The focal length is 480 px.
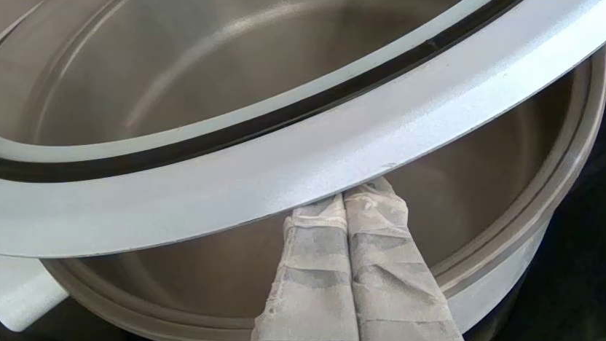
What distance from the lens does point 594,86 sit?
0.21 metres

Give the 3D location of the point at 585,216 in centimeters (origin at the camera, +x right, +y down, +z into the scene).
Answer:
(17.7, 2.9, 29.5)

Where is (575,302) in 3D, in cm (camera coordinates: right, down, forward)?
(15.6, 7.5, 26.6)

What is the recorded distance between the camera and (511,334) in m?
0.26

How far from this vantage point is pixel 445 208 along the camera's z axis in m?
0.30

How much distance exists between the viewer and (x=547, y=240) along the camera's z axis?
0.29m

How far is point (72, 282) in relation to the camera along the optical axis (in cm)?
21.0

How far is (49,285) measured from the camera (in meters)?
0.25

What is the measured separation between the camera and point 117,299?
0.20m

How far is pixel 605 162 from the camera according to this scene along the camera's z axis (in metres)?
0.31

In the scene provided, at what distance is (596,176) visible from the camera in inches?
12.15

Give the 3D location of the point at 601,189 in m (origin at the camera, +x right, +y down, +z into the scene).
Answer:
(0.192, 0.013, 0.303)
